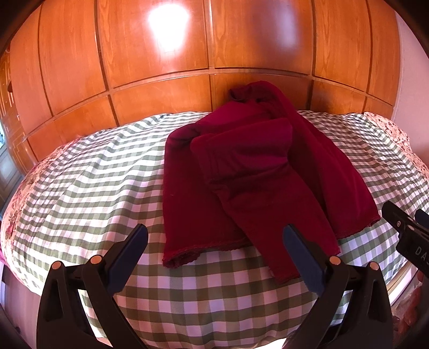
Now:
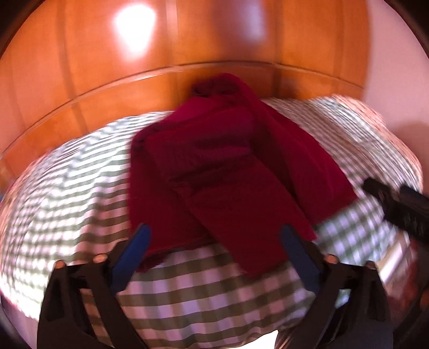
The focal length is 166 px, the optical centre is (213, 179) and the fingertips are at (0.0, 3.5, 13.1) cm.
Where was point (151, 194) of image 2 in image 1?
[188, 193]
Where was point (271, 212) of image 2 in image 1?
[303, 222]
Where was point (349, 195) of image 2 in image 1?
[373, 215]
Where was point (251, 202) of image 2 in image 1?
[285, 211]
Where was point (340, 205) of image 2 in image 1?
[364, 224]
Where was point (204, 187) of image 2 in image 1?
[243, 192]
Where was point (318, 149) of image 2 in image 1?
[348, 166]
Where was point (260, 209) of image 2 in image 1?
[293, 219]
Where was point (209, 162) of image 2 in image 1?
[249, 169]
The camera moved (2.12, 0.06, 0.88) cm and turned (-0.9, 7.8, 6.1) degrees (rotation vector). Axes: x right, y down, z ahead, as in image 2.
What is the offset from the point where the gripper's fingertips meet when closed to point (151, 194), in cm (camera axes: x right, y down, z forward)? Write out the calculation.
In image 1: (188, 193)
Lens distortion: too large to triangulate
Depth: about 21.8 cm
Right of the camera: about -8.6 cm
Down from the camera: about 2.0 cm
From the fingertips = (right, down, depth) - fingertips = (-8.6, 2.0, 21.8) - (0.0, 3.5, 13.1) = (-8.6, -1.5, 8.7) cm
Between the fingers? no
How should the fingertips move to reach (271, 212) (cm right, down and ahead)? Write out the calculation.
In image 1: (303, 222)
Lens distortion: too large to triangulate
Depth: about 17.9 cm
Right of the camera: about 6.6 cm
Down from the camera: about 3.7 cm
From the fingertips = (right, down, depth) - fingertips = (6.6, 3.7, 17.9) - (0.0, 3.5, 13.1) = (6.6, 0.2, 4.8) cm
Between the fingers? no
